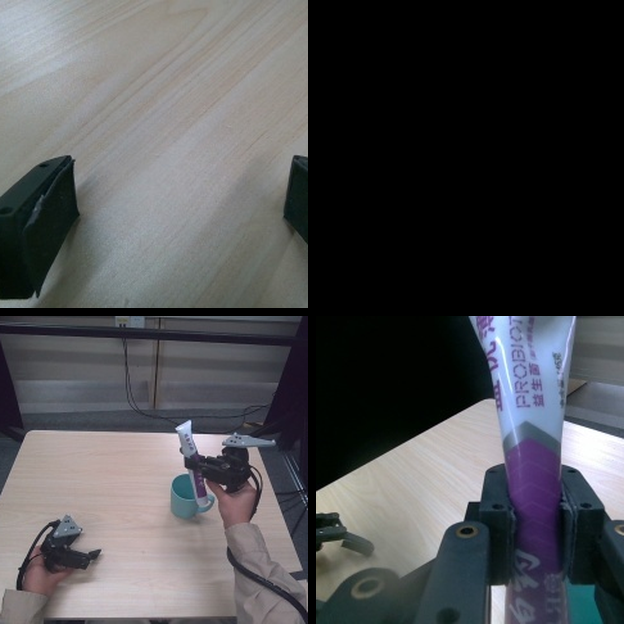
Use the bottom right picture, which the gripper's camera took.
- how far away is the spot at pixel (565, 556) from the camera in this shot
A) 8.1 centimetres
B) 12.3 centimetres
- A
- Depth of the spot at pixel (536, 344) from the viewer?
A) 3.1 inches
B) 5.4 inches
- A
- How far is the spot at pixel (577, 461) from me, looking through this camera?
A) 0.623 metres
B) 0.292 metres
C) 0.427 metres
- C
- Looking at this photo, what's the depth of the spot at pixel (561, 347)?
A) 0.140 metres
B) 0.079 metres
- B
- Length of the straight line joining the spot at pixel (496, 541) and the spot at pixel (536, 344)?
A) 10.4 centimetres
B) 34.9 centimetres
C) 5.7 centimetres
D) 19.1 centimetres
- C
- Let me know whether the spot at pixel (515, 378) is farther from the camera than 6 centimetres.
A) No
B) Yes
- B
